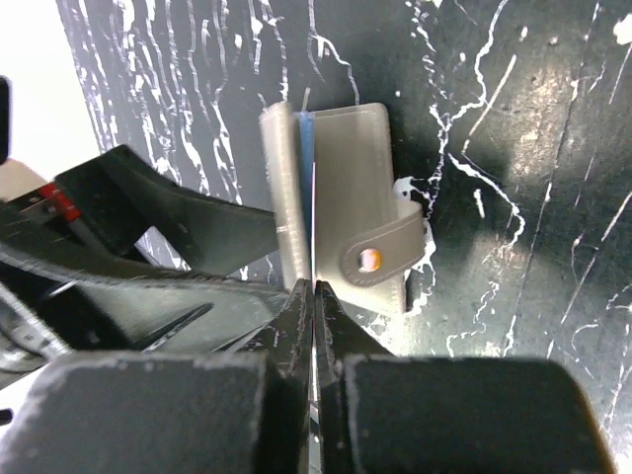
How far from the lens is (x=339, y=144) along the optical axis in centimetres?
16.3

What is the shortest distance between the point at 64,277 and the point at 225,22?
0.567 ft

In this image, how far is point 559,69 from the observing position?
113mm

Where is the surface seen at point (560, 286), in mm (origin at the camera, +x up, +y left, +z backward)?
(-16, -84, -134)

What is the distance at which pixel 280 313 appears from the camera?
0.356 feet

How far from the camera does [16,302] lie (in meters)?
0.134

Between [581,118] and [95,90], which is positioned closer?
[581,118]

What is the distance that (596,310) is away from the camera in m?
0.128

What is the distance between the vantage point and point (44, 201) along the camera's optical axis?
0.181 metres

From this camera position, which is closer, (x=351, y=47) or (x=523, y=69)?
(x=523, y=69)

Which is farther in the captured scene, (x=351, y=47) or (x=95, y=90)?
(x=95, y=90)

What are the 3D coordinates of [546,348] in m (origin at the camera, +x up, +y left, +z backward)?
(-0.041, -0.086, -0.145)

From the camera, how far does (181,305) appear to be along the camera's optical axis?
0.156 meters

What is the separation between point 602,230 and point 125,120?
1.469ft

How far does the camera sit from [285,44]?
0.196 metres

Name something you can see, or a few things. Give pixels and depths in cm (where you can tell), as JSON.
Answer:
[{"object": "strap", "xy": [379, 255], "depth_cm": 14.1}, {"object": "thin silvery credit card", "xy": [314, 222]}]

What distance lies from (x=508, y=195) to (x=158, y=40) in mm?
289

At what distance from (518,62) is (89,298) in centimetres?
17.6
